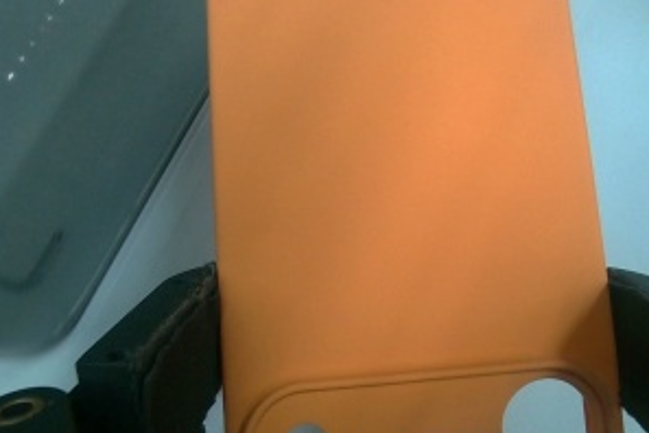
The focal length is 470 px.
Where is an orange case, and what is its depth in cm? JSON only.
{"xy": [411, 246], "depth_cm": 8.5}
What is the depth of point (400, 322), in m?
0.084
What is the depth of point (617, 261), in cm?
16.0
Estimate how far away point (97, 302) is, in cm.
14.8
